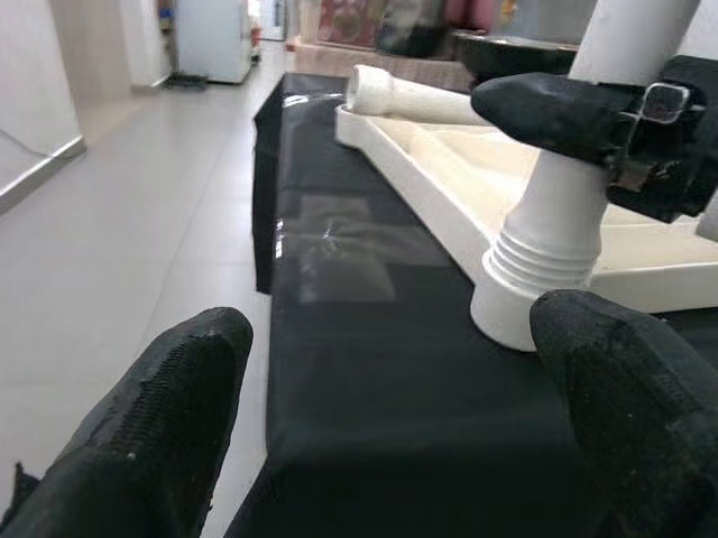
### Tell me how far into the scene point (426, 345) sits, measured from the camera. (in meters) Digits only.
0.255

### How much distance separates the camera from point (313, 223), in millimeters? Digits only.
365

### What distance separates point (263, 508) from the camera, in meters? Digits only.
0.203

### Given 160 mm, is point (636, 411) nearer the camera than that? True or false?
true

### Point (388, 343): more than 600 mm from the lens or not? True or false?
false

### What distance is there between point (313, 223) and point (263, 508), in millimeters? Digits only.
217

